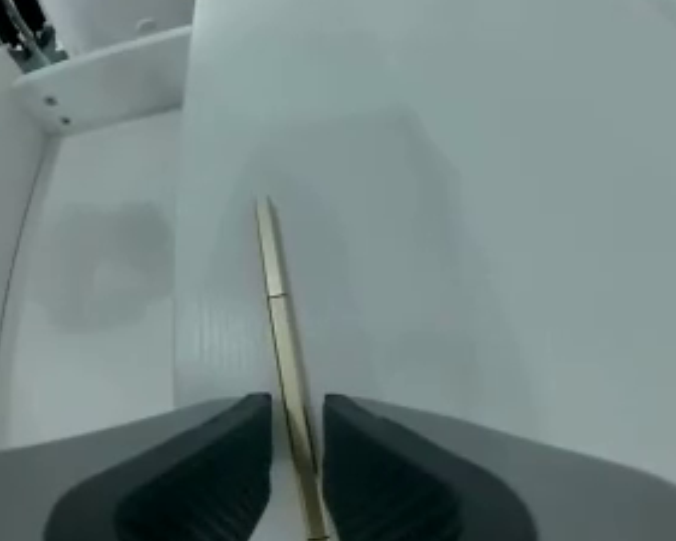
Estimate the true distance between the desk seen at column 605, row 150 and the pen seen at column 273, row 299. Approximately 174 mm.
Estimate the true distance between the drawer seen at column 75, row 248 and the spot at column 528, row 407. Approximately 344 mm.
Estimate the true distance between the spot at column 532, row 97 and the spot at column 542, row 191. Approximately 61 mm.
